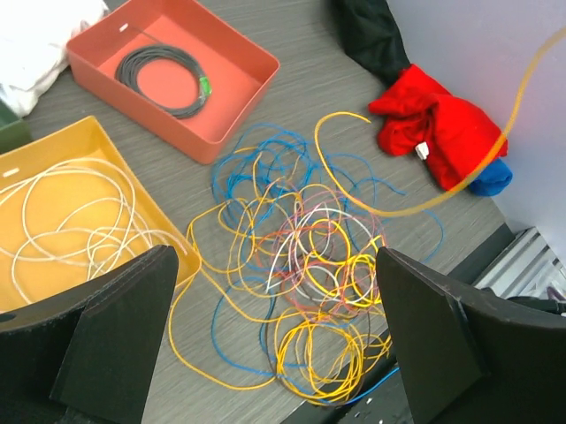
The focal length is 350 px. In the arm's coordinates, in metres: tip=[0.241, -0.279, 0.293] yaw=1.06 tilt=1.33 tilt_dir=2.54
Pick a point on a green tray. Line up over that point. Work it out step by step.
Green tray: pixel (14, 130)
Going straight down, the gripper lands at: (188, 328)
Error right in the image ≈ -0.189 m
Error up in the image ≈ 0.166 m
Image right, in the arm's axes = (cos(yaw), sin(yaw)) = (cos(1.06), sin(1.06)) = (0.489, 0.872)
Image up, in the arm's axes = (-sin(yaw), cos(yaw)) = (-0.872, 0.489)
Move = error right × image right + error up × image up = -0.189 × (0.489, 0.872) + 0.166 × (-0.872, 0.489) = (-0.237, -0.084) m
Goal = tip + move = (0.241, -0.279) + (-0.237, -0.084) = (0.004, -0.363) m
Distance to move = √((-0.237)² + (-0.084)²) = 0.251 m
Lined up to begin with (within 0.02 m)? 0.251 ≥ 0.02, so no
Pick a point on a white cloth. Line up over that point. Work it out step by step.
White cloth: pixel (38, 26)
Going straight down, the gripper lands at: (188, 328)
Error right in the image ≈ -0.203 m
Error up in the image ≈ 0.300 m
Image right, in the arm's axes = (cos(yaw), sin(yaw)) = (cos(1.06), sin(1.06)) = (0.489, 0.872)
Image up, in the arm's axes = (-sin(yaw), cos(yaw)) = (-0.872, 0.489)
Move = error right × image right + error up × image up = -0.203 × (0.489, 0.872) + 0.300 × (-0.872, 0.489) = (-0.361, -0.030) m
Goal = tip + move = (0.241, -0.279) + (-0.361, -0.030) = (-0.120, -0.309) m
Distance to move = √((-0.361)² + (-0.030)²) = 0.362 m
Lined up to begin with (within 0.02 m)? 0.362 ≥ 0.02, so no
